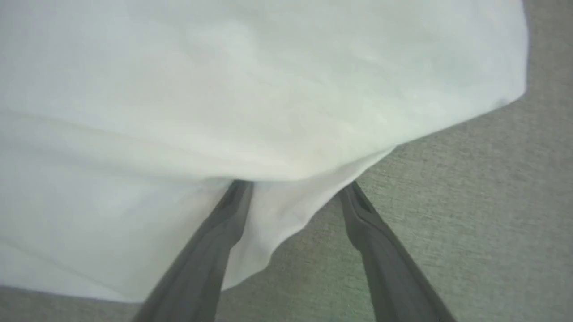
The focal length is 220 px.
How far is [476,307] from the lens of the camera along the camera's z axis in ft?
0.337

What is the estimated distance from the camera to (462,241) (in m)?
0.102

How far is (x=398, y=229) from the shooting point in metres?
0.103

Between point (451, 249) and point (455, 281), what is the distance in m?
0.016

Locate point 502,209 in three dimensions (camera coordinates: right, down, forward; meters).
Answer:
(0.104, 0.024, 0.103)

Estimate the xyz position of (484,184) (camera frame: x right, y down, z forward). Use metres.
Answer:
(0.094, 0.011, 0.103)

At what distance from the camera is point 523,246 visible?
0.343 feet

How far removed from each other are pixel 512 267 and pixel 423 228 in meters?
0.053

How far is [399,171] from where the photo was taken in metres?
0.101

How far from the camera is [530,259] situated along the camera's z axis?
0.343 ft

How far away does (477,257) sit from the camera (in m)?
0.104

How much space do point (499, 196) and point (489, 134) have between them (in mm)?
30

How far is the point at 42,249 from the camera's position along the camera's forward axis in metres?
0.089

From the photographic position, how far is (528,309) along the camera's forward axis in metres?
0.103

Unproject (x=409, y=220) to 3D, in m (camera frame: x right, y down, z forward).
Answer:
(0.057, 0.028, 0.102)
